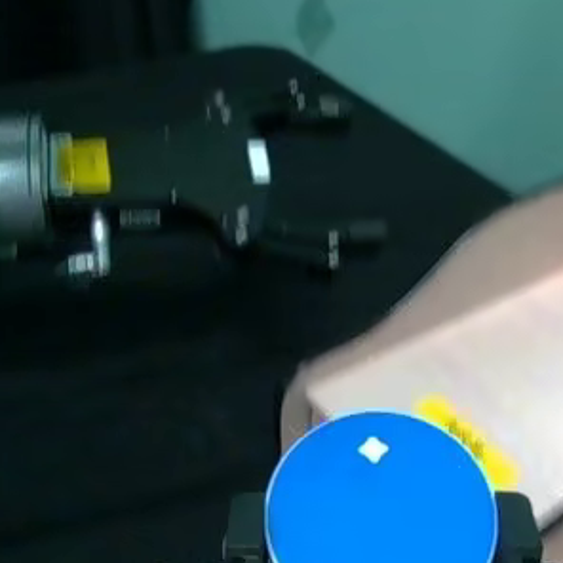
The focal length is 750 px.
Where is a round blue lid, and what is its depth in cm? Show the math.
Pixel: (381, 514)
Edge pixels: (267, 521), (495, 521)
Apparent size = 495 - 267 = 228 px
Physical size ≈ 4.4 cm
Depth = focal length * physical size / apparent size = 750 * 4.4 / 228 = 14.5 cm
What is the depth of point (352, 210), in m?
0.577
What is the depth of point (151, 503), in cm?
35.8
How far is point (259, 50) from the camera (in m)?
0.820
